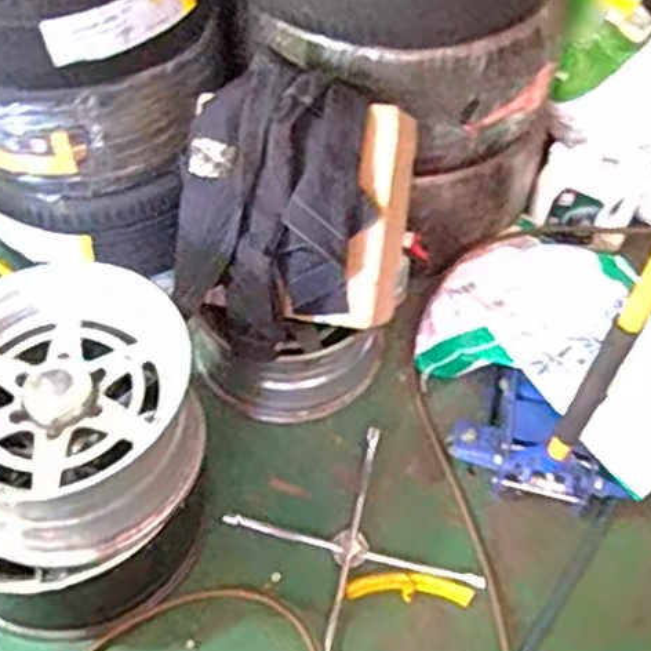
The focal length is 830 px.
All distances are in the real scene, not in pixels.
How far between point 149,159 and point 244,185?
0.377 metres

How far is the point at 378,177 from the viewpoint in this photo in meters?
1.449

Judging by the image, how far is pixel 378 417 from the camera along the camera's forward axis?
1.719 m

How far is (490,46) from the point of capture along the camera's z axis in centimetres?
152.4

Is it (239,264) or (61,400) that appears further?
(239,264)

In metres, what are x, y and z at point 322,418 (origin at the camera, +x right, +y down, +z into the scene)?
(-0.008, 0.193, 1.748)

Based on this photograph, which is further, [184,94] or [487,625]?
[184,94]

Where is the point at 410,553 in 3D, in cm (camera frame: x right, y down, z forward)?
(15.6, 42.2, 157.4)

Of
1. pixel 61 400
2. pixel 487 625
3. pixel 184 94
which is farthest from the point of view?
pixel 184 94

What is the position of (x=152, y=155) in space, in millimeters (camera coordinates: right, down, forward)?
(-371, -365, 1746)

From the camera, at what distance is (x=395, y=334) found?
6.230 feet

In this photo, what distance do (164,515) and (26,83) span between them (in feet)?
2.865

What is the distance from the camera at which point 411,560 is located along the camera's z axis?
1567 millimetres

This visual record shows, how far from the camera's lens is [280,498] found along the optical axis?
64.18 inches

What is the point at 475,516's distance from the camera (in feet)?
5.275

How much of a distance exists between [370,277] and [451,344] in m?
0.294

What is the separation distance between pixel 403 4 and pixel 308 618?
1094 mm

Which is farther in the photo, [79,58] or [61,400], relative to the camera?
[79,58]

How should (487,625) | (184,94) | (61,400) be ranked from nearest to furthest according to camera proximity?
(61,400) < (487,625) < (184,94)

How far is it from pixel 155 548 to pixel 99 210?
0.726m

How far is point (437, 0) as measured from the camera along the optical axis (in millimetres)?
1424

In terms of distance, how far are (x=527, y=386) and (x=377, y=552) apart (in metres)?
0.426

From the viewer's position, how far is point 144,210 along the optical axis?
1.820 meters
